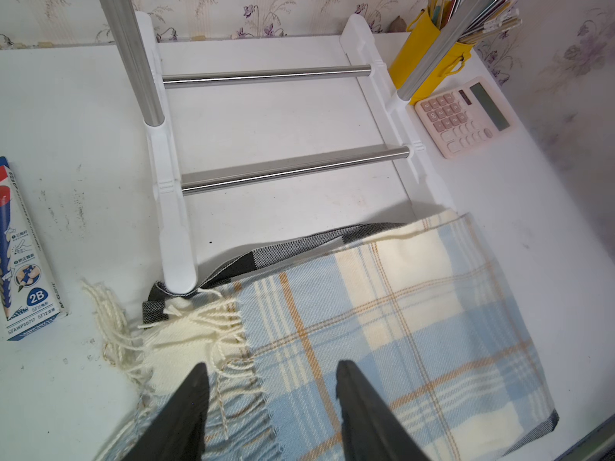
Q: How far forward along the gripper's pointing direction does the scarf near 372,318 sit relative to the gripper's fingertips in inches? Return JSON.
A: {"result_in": 6.7}
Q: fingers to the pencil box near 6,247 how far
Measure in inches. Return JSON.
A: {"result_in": 13.3}
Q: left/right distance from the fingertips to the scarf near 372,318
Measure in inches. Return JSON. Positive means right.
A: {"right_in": 4.5}
